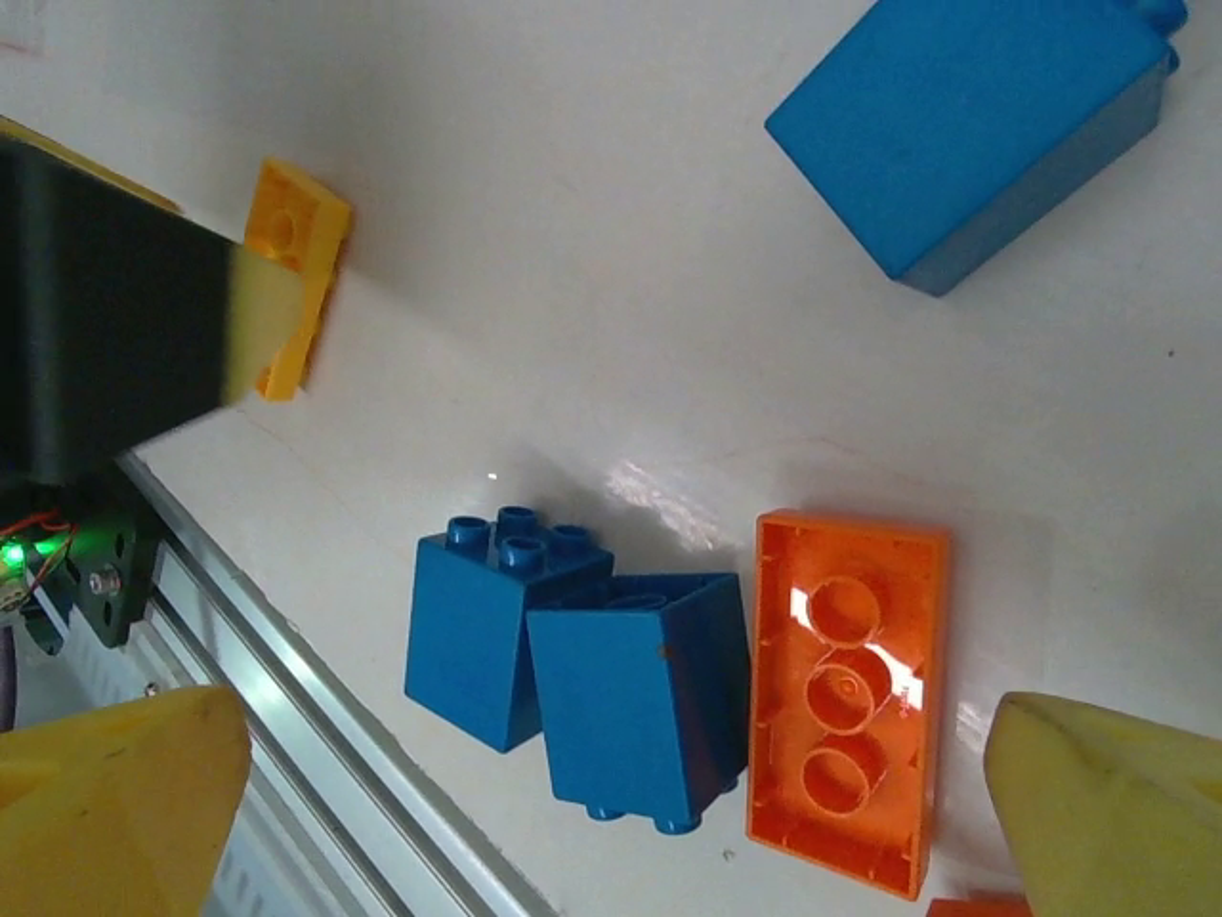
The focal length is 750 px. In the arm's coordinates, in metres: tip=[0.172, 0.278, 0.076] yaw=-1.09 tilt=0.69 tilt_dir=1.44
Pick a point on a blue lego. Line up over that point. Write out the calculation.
Blue lego: pixel (972, 127)
Spot straight below the gripper: (775, 622)
Gap right in the picture ≈ 0.032 m
Gap up in the picture ≈ 0.076 m
Picture right, in the arm's axes = (cos(yaw), sin(yaw)) = (cos(-1.09), sin(-1.09)) = (0.462, -0.887)
Picture up, in the arm's axes = (-sin(yaw), cos(yaw)) = (0.887, 0.462)
Move = gap right × picture right + gap up × picture up = 0.032 × (0.462, -0.887) + 0.076 × (0.887, 0.462) = (0.082, 0.007) m
Goal = tip + move = (0.172, 0.278) + (0.082, 0.007) = (0.254, 0.285) m
Length of the move = √(0.082² + 0.007²) = 0.082 m
Lined up to begin with (within 0.02 m)? 0.082 ≥ 0.02, so no
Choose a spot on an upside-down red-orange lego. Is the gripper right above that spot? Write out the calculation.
Upside-down red-orange lego: pixel (844, 700)
Spot straight below the gripper: (775, 622)
Gap right in the picture ≈ 0.011 m
Gap up in the picture ≈ -0.013 m
Picture right, in the arm's axes = (cos(yaw), sin(yaw)) = (cos(-1.09), sin(-1.09)) = (0.462, -0.887)
Picture up, in the arm's axes = (-sin(yaw), cos(yaw)) = (0.887, 0.462)
Move = gap right × picture right + gap up × picture up = 0.011 × (0.462, -0.887) + (-0.013) × (0.887, 0.462) = (-0.006, -0.016) m
Goal = tip + move = (0.172, 0.278) + (-0.006, -0.016) = (0.166, 0.262) m
Length of the move = √((-0.006)² + (-0.016)²) = 0.017 m
Lined up (within 0.02 m)? 0.017 < 0.02, so yes
